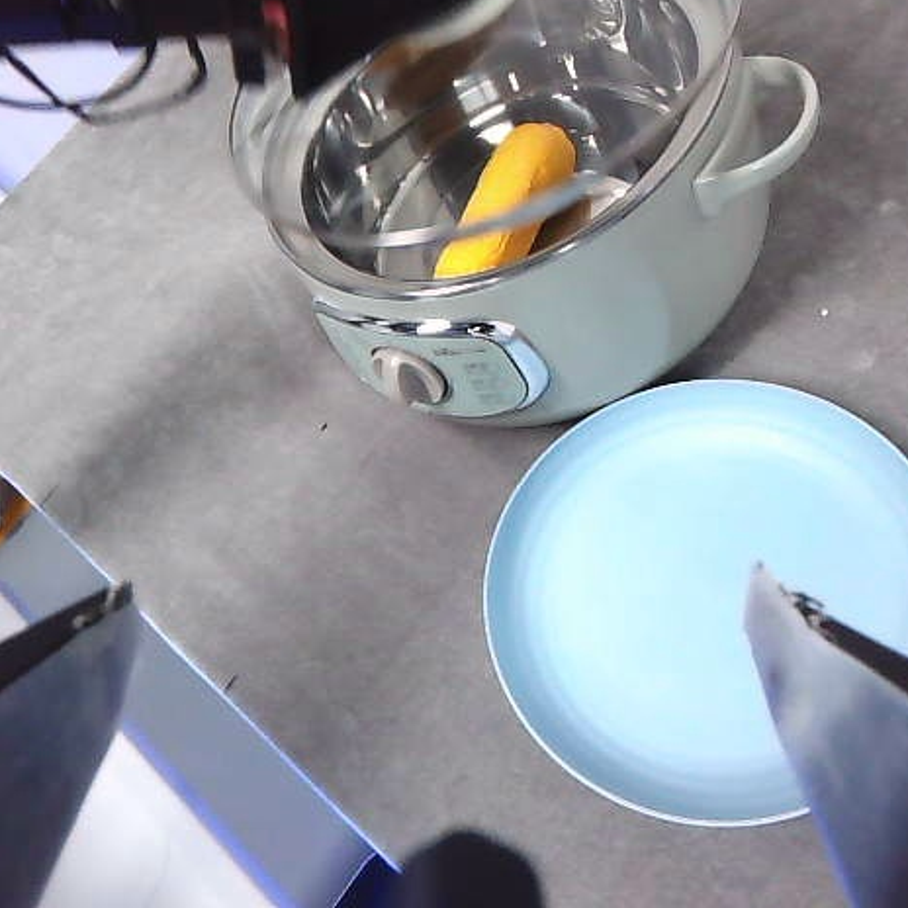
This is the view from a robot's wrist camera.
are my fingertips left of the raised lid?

Yes.

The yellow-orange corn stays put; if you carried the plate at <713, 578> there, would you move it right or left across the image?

Left.

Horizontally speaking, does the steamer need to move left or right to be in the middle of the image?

Left.

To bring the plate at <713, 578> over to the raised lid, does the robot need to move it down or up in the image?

Up.

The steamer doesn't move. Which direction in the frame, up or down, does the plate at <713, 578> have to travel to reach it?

Up.

